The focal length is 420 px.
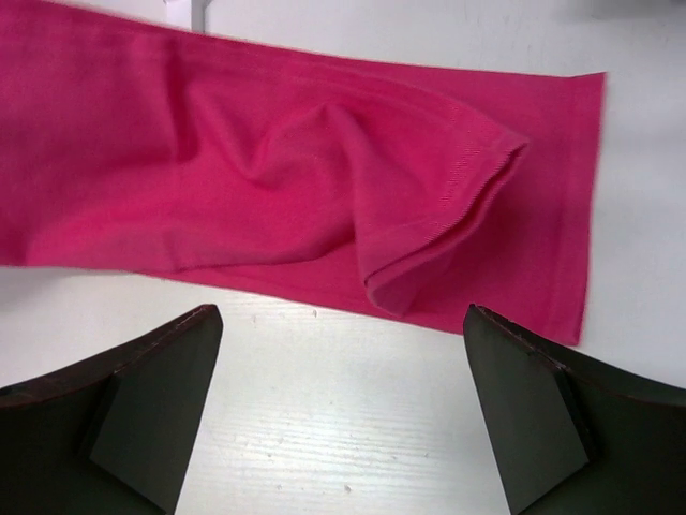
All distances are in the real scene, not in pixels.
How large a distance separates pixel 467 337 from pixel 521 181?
21.2 centimetres

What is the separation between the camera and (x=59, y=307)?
1.292ft

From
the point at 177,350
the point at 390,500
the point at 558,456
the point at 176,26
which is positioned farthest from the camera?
the point at 176,26

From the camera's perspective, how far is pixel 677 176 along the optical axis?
11.59 inches

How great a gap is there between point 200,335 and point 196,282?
243mm

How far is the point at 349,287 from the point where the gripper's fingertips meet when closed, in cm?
18.2

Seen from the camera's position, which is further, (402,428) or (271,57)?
(271,57)

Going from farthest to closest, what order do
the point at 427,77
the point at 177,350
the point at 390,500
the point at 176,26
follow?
1. the point at 176,26
2. the point at 427,77
3. the point at 390,500
4. the point at 177,350

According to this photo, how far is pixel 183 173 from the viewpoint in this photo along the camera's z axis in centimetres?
37.6

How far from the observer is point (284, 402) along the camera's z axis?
1.078ft

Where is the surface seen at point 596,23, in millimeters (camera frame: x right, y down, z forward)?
(202, -183, 328)

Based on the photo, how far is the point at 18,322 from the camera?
40.2 cm

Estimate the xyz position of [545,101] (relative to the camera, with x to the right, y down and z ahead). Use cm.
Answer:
(16.0, -12.0, 32.5)

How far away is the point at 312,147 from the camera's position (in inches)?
13.52

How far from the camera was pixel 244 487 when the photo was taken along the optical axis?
0.323 m

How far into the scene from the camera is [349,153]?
334 mm

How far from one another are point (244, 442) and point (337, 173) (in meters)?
0.225

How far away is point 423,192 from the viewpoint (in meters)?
0.318

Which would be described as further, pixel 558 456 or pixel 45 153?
pixel 45 153

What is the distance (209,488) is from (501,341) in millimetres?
306

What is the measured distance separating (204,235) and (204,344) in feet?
0.781

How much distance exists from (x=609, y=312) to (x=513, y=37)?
0.749ft

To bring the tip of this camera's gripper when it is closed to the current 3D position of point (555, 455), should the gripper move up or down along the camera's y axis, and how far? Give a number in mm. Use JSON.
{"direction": "down", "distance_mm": 19}

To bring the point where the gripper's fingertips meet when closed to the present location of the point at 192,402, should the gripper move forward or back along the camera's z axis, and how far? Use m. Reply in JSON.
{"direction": "back", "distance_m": 0.026}

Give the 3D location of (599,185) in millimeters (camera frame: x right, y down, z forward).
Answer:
(190, -52, 305)

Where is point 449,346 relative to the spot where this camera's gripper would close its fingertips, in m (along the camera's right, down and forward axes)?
(0.081, 0.045, 0.159)

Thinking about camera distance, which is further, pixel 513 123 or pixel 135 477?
pixel 513 123
